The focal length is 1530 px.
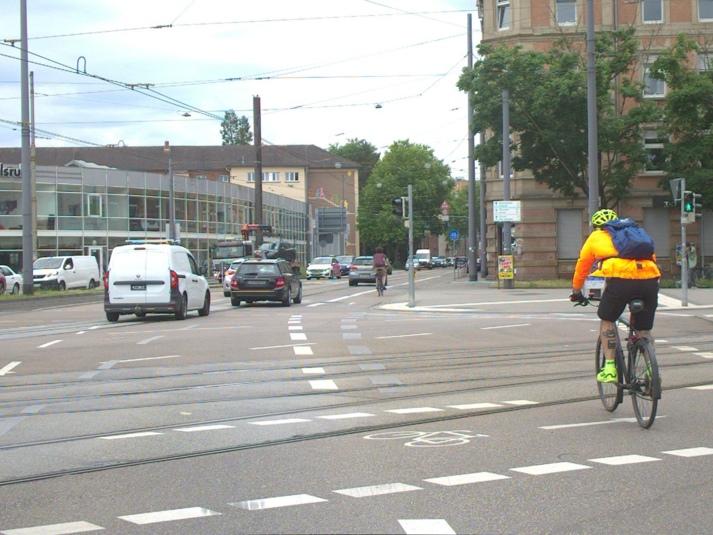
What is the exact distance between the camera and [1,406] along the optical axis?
14.2 meters

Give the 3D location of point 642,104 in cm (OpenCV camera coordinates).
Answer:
(1343, -760, 7171)

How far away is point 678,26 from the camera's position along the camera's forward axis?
7154 centimetres

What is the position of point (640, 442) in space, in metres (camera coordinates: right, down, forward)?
(2.08, 1.28, 11.23)

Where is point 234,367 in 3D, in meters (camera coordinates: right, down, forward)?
(-1.53, 1.24, 19.10)

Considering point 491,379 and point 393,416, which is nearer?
point 393,416

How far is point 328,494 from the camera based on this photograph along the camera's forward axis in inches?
351

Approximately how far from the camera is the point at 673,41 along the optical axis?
71.6 metres

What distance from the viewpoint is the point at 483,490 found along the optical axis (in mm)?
9150

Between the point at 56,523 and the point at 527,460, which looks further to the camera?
the point at 527,460

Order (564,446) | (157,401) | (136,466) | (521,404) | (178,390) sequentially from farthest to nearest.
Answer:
(178,390)
(157,401)
(521,404)
(564,446)
(136,466)

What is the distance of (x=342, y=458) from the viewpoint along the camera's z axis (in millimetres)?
10179

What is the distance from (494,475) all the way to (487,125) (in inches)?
2131

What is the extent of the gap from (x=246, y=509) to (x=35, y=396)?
7301mm

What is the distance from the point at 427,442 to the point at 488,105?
52.0m

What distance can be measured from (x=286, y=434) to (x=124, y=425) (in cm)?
156

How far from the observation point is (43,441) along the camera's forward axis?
37.7 feet

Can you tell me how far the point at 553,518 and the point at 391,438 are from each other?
3119 mm

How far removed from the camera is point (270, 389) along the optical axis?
15.5 meters

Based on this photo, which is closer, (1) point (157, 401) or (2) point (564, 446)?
(2) point (564, 446)

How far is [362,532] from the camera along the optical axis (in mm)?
7802

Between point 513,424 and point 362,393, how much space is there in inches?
120

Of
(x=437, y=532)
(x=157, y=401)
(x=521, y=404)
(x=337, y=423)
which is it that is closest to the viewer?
(x=437, y=532)
